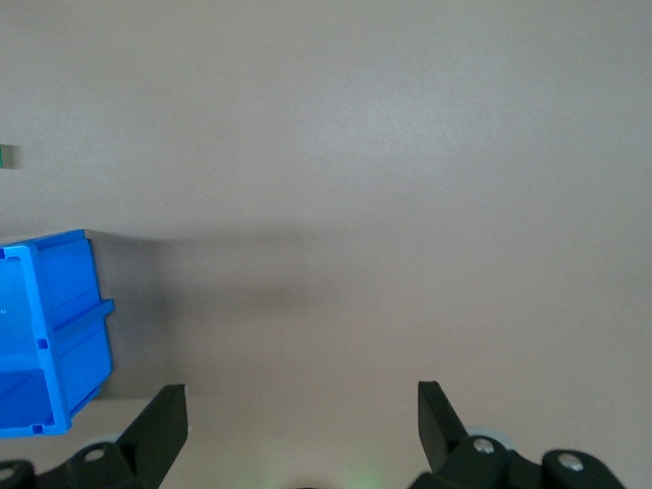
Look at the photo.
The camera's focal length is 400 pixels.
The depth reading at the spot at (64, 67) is 561 mm.
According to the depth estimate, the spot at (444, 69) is 552 mm from the camera.
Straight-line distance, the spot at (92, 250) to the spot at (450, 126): 576 mm.
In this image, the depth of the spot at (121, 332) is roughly 639 mm.
